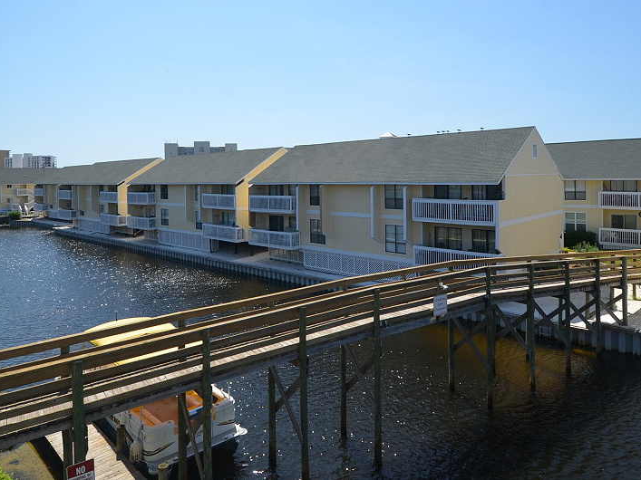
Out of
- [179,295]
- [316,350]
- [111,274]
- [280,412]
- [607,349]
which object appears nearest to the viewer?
[316,350]

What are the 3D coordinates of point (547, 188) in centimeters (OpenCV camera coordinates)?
(1471, -332, 3637)

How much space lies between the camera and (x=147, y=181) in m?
65.2

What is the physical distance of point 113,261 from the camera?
184ft

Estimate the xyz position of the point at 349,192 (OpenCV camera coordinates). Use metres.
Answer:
(2.08, -3.42, 40.09)

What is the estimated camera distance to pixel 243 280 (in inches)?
1793

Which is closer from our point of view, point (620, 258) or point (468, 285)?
point (468, 285)

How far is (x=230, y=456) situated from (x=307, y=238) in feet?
90.8

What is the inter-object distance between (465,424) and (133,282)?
33.6 m

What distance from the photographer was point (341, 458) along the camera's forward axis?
16.9m

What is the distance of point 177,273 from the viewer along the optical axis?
4907 centimetres

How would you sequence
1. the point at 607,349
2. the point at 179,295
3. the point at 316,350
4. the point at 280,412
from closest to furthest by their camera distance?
the point at 316,350, the point at 280,412, the point at 607,349, the point at 179,295

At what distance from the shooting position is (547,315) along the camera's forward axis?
24.0m

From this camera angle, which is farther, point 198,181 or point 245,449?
point 198,181

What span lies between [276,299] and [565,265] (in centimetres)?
1363

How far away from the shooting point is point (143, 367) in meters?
12.2

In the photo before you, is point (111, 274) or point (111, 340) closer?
point (111, 340)

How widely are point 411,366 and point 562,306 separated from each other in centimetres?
720

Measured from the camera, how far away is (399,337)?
2841 cm

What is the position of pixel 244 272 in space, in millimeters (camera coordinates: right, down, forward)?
(-6491, 2743, 47392)

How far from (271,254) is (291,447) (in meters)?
31.9

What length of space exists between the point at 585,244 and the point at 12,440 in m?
38.8

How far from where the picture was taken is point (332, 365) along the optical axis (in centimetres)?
2443
